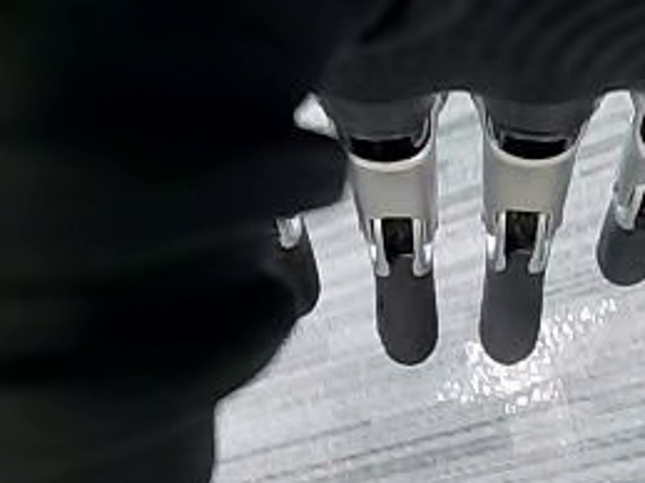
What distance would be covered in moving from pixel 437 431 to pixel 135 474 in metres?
0.58

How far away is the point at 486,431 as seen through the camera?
58.4 cm

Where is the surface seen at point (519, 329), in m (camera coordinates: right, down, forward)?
(0.042, 0.019, 0.158)

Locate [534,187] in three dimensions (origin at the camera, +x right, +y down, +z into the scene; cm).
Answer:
(3.5, -0.9, 12.5)

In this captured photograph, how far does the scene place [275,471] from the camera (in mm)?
691

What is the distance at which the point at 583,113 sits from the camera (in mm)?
89

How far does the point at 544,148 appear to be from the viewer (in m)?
0.11

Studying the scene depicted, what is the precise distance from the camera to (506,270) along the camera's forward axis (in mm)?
149

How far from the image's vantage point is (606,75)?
74 millimetres

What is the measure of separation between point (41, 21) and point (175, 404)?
25mm

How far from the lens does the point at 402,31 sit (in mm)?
68

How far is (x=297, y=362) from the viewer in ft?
2.33

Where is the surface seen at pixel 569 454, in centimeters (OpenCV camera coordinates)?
(18.8, 16.3, 54.1)

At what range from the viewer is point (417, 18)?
0.07m

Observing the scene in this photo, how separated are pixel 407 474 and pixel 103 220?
1.979ft
